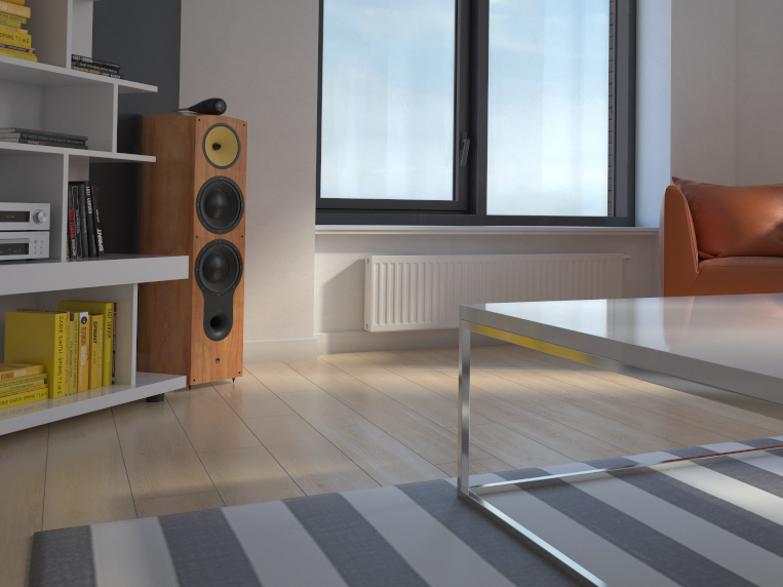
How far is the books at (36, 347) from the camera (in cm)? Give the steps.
Endpoints: (50, 310), (50, 398)
Physical span ≈ 27.1 cm
Apparent span = 398 − 310 = 88 px
Focal length ≈ 910 px
Distance = focal length × physical span ÷ apparent span = 910 × 27.1 ÷ 88 = 280.2 cm
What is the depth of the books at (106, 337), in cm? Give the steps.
Endpoints: (103, 301), (103, 385)
Physical span ≈ 28.2 cm
Apparent span = 385 − 301 = 84 px
Distance = focal length × physical span ÷ apparent span = 910 × 28.2 ÷ 84 = 305.5 cm
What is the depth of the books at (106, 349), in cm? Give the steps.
Endpoints: (102, 301), (102, 385)
Physical span ≈ 27.8 cm
Apparent span = 385 − 301 = 84 px
Distance = focal length × physical span ÷ apparent span = 910 × 27.8 ÷ 84 = 301.2 cm
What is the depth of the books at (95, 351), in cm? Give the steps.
Endpoints: (96, 314), (96, 387)
Physical span ≈ 24.1 cm
Apparent span = 387 − 314 = 73 px
Distance = focal length × physical span ÷ apparent span = 910 × 24.1 ÷ 73 = 300.4 cm
